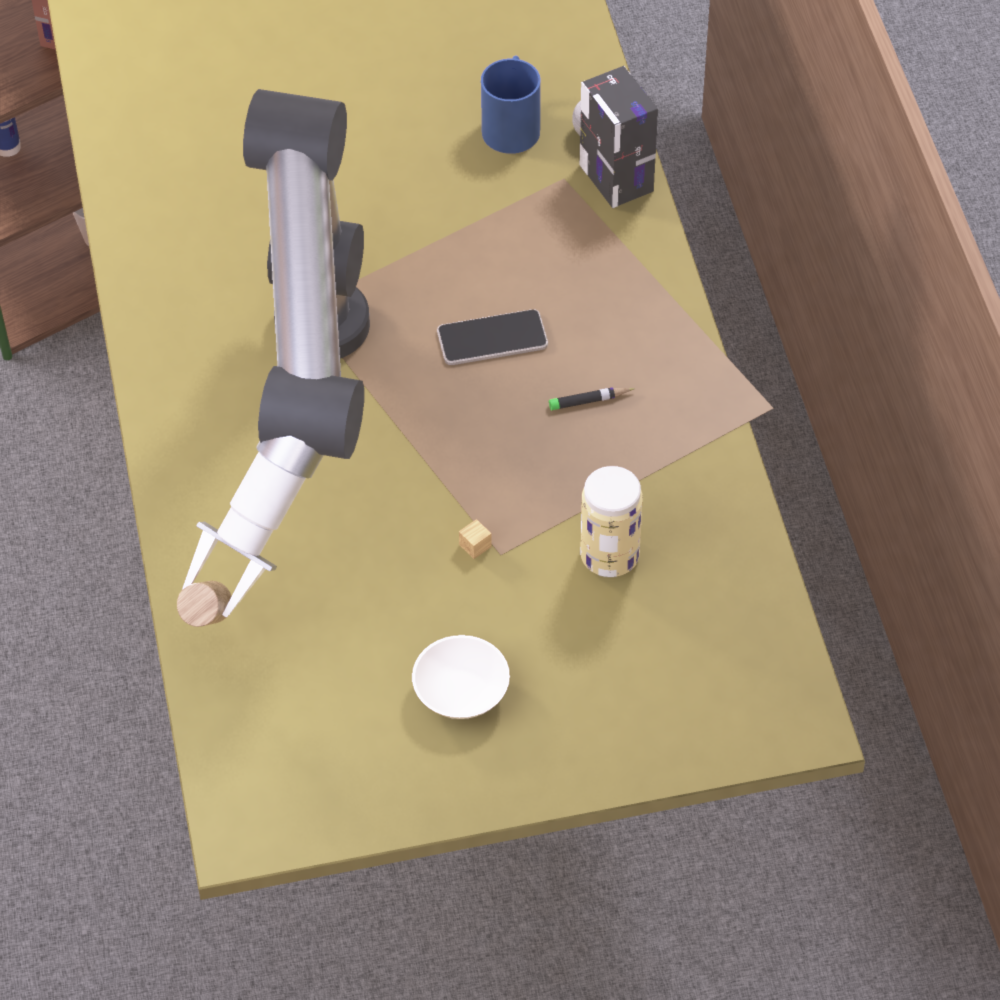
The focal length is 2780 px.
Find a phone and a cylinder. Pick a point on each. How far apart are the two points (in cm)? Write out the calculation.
Phone: pixel (492, 337), depth ≈ 375.0 cm
Cylinder: pixel (203, 603), depth ≈ 334.4 cm
Difference in the image plane ≈ 48.9 cm
Depth difference = 375.0 − 334.4 = 40.6 cm
Distance = √(difference in the image plane² + depth difference²) = √(48.9² + 40.6²) = 63.6 cm
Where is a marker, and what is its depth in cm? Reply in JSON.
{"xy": [587, 397], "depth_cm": 368.1}
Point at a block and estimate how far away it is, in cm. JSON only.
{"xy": [475, 539], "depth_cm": 352.6}
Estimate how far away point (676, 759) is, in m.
3.365
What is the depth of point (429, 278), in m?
3.824
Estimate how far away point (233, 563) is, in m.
3.544
